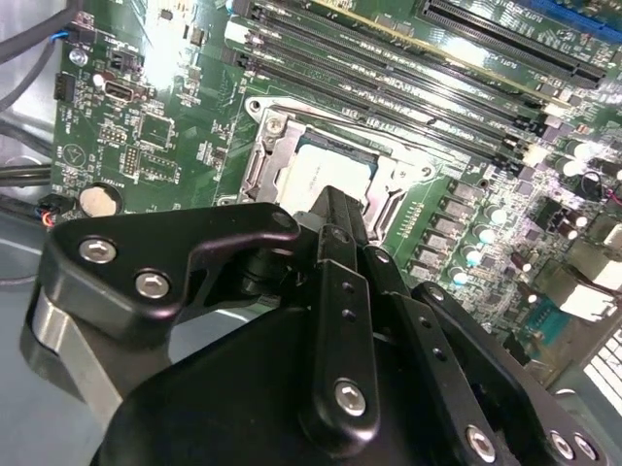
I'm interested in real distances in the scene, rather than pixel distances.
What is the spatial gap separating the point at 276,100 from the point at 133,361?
0.151m

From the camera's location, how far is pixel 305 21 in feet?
0.572

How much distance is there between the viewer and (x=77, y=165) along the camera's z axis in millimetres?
209

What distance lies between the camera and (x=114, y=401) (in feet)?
0.208

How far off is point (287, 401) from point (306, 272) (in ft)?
0.173

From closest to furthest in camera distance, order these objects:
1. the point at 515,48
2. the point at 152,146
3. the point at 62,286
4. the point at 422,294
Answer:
the point at 62,286, the point at 422,294, the point at 515,48, the point at 152,146

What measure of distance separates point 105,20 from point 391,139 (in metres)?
0.148

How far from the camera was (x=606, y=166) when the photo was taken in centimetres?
19.6

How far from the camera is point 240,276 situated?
0.355 ft

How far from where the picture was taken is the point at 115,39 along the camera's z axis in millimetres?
183

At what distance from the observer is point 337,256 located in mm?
113

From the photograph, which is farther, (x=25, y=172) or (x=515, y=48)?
(x=25, y=172)

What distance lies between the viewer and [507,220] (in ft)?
0.700

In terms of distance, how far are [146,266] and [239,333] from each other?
0.075 feet

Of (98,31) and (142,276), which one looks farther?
(98,31)

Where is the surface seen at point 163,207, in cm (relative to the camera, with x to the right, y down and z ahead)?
(-8.2, -1.3, 21.7)

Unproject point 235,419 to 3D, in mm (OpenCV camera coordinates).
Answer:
(-12, 30, 60)

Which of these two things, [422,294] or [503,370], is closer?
[503,370]

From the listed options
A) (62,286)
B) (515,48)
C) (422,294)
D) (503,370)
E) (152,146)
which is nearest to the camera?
(62,286)

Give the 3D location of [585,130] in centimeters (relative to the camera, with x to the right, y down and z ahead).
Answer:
(13.9, -5.0, 19.1)

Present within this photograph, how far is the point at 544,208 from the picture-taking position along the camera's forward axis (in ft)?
0.686

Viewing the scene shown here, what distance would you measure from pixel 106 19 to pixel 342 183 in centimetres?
13.7

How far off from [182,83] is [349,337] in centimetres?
16.3
